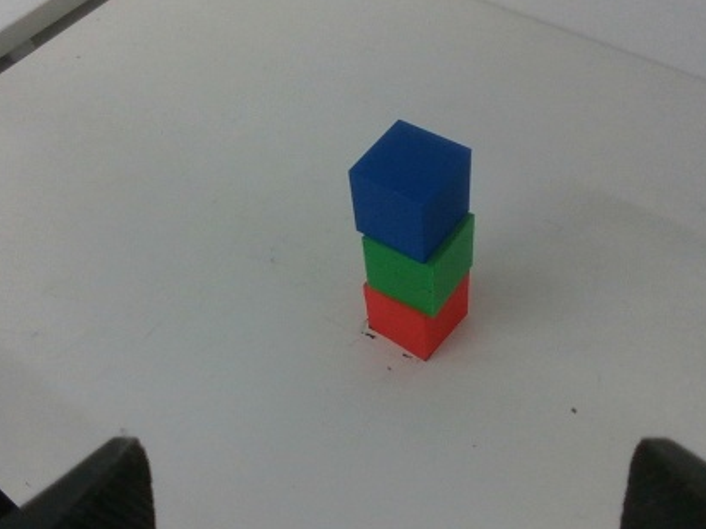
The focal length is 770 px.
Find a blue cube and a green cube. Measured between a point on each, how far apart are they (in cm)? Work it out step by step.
Blue cube: pixel (410, 173), depth ~ 41.6 cm
Green cube: pixel (418, 283), depth ~ 46.0 cm
Gap across the image ~ 5.9 cm
Depth gap = 46.0 - 41.6 = 4.4 cm
Straight-line distance = sqrt(gap across the image**2 + depth gap**2) = sqrt(5.9**2 + 4.4**2) = 7.4 cm
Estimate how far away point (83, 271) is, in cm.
59.9
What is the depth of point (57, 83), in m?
0.735
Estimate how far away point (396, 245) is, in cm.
44.5
